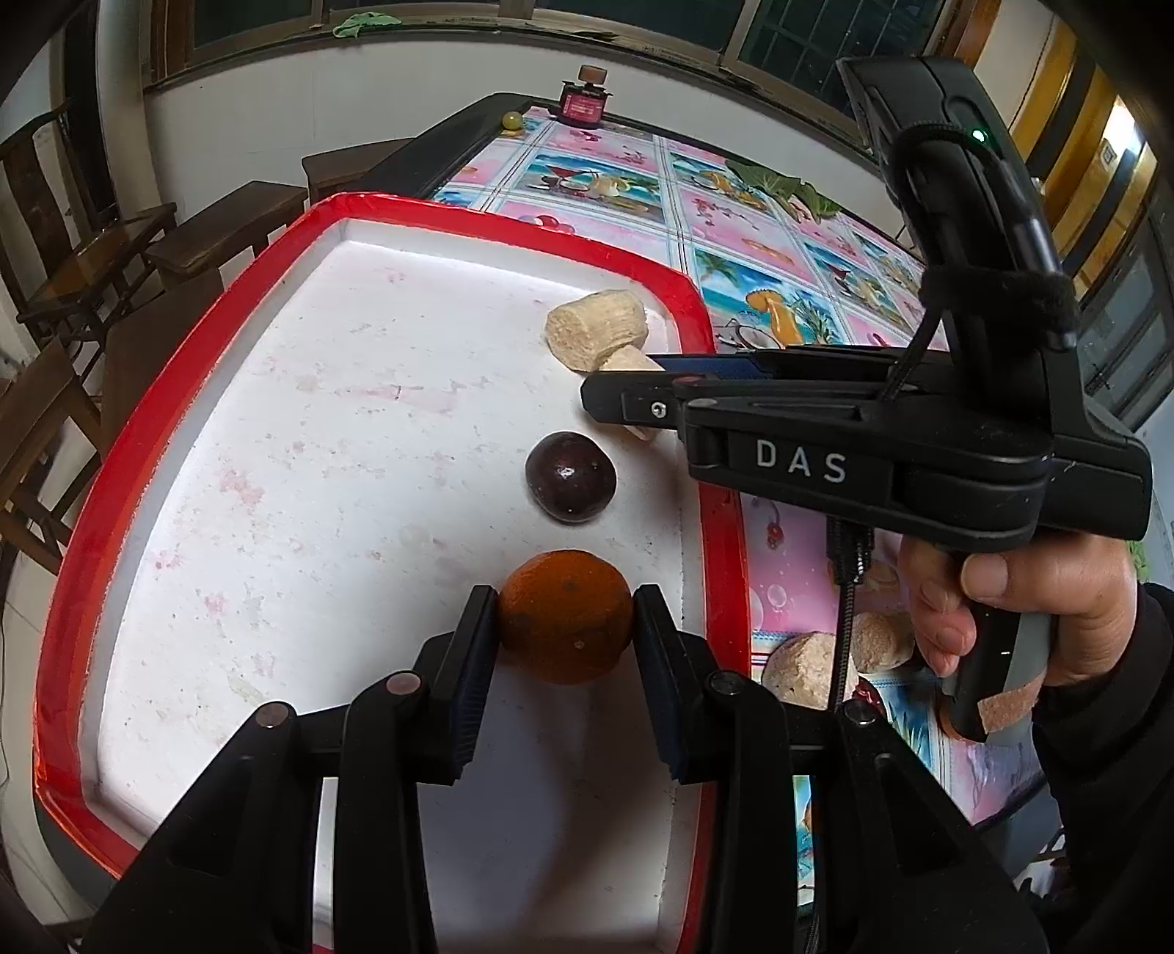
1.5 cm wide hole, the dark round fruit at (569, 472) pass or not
no
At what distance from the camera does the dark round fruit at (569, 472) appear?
14.0 cm
